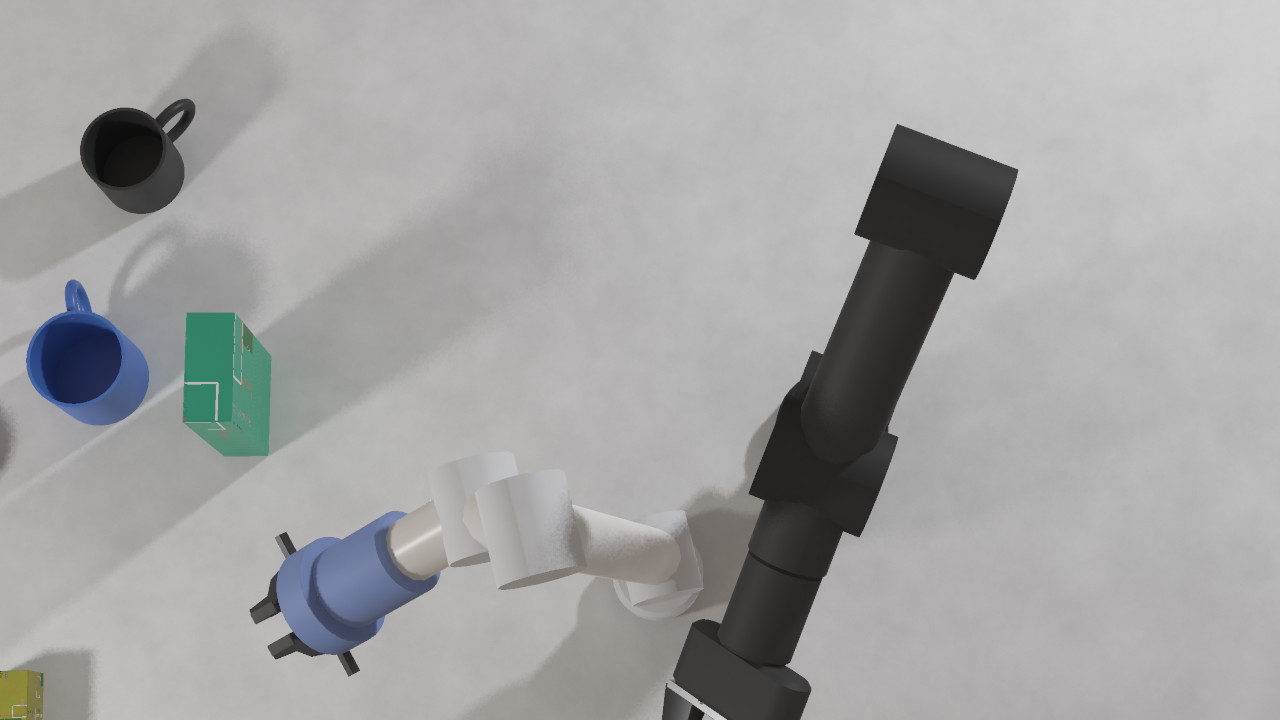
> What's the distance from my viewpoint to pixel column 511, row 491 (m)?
About 1.37m.
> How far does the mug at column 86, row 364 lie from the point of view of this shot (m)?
It's 1.91m away.
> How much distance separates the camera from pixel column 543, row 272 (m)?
I'd estimate 1.93m.
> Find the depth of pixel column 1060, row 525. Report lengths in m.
Depth: 1.89m.
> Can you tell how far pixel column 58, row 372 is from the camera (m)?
1.91m from the camera.
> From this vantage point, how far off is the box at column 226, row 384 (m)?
Depth: 1.74m.
